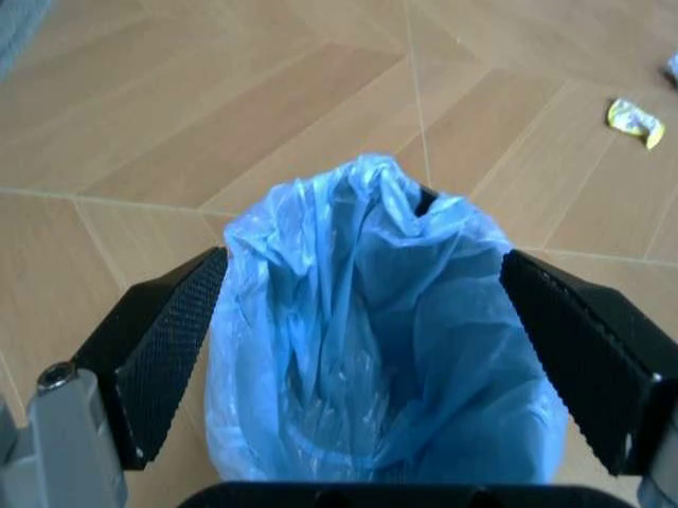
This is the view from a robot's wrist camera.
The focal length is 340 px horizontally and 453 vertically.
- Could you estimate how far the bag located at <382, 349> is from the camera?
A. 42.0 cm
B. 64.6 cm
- A
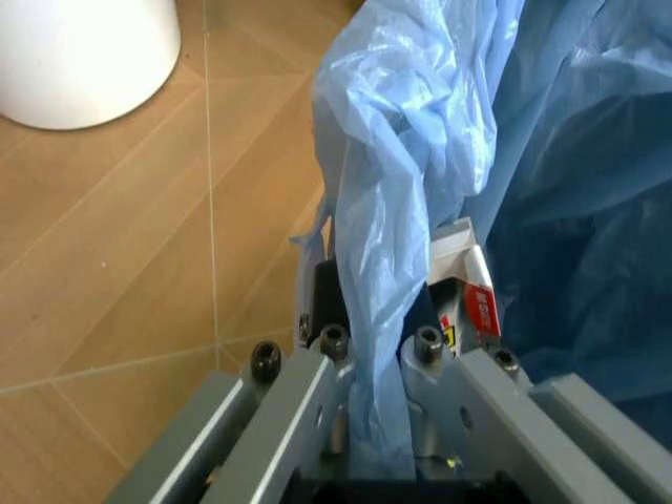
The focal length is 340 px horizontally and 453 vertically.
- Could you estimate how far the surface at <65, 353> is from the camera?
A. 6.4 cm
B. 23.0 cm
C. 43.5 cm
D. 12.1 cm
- C
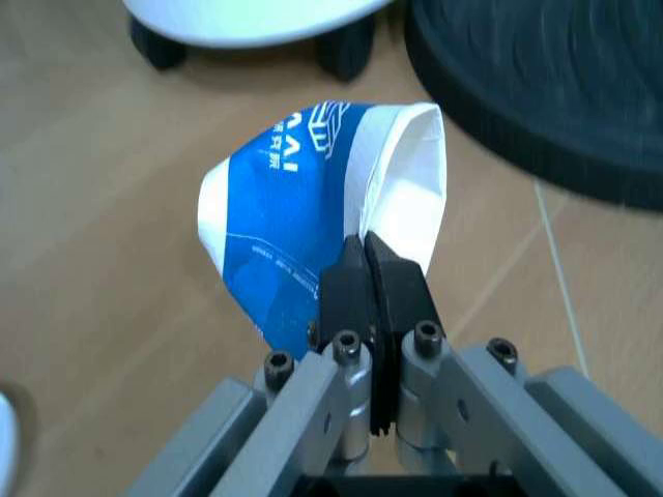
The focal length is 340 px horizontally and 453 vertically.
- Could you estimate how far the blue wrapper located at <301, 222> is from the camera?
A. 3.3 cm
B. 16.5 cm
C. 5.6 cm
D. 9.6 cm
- B
